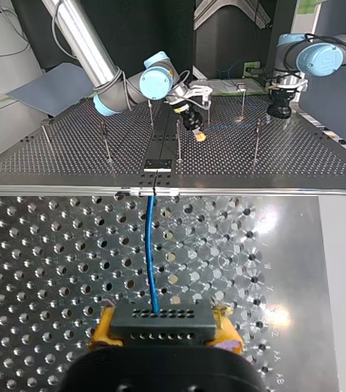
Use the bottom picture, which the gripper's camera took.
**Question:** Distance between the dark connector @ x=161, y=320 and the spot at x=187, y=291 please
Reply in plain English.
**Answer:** Around 14.0 centimetres.

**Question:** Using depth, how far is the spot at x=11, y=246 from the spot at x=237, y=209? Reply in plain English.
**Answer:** About 20.9 centimetres apart.

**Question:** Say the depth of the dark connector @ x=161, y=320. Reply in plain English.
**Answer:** Its depth is about 11.7 centimetres.

